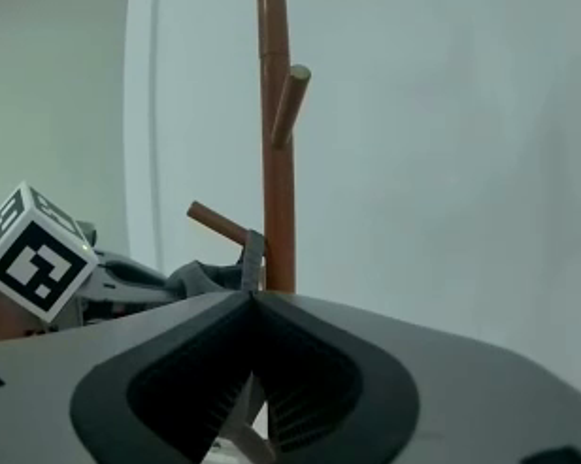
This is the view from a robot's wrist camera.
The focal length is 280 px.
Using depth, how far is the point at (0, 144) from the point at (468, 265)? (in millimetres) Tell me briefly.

The distance from the point at (0, 144) to the point at (468, 265) is 1690 mm.

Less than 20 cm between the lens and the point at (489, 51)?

nope

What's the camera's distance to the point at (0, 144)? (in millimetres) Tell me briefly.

Measured from the camera, the point at (0, 144) is 795 mm away.

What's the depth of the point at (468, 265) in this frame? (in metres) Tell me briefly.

The point at (468, 265) appears at a camera distance of 0.713 m.

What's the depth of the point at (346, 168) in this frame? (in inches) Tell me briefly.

The distance between the lens and the point at (346, 168) is 27.0 in.

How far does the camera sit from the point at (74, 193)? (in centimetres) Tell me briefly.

Along the camera's viewing axis, the point at (74, 193) is 84.1 cm out.

